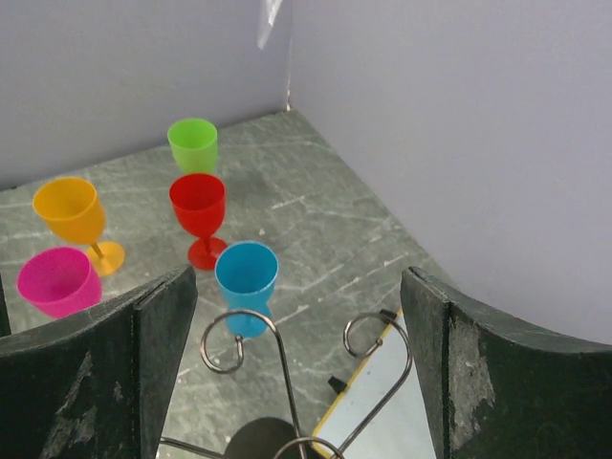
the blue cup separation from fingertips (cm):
42.1
